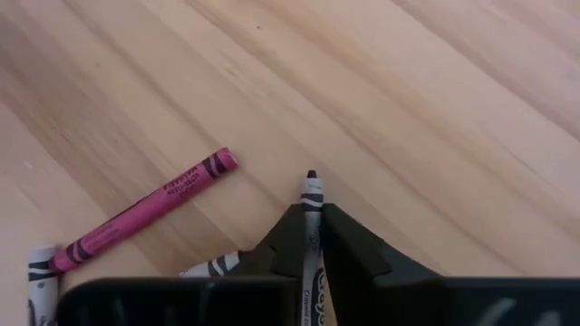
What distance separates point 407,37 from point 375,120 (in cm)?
3.7

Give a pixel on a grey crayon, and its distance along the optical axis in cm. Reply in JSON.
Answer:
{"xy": [312, 201], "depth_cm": 10.4}

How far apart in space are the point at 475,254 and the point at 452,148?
0.126ft

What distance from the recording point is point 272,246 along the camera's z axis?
0.071 m

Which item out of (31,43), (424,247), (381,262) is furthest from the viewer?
(31,43)

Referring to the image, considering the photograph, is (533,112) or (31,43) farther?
(31,43)

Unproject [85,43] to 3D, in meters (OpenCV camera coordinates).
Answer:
(-0.089, -0.054, 0.128)

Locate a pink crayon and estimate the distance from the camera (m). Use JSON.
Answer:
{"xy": [145, 211], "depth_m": 0.109}

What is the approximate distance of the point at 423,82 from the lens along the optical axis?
0.373 ft

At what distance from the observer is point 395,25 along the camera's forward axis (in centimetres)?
11.8

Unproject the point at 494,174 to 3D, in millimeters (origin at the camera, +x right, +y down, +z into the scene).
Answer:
(75, 3, 107)

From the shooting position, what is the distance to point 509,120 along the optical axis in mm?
109

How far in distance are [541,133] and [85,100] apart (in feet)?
0.593

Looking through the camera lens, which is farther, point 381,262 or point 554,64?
point 554,64

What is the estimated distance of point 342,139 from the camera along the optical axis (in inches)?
4.45

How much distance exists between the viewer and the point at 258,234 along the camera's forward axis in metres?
0.111

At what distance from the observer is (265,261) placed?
64 millimetres

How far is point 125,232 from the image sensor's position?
110 millimetres

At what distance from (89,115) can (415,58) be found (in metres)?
0.136
